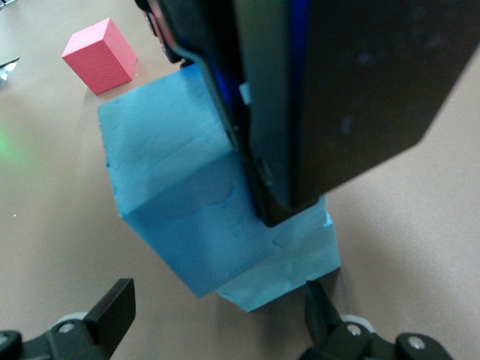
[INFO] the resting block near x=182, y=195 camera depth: 8.4 cm
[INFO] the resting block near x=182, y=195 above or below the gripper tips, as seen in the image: above
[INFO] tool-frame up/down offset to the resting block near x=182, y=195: up: 6.5 cm
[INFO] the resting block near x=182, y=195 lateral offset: left: 0.7 cm
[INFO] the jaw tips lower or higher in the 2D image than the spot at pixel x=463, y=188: lower
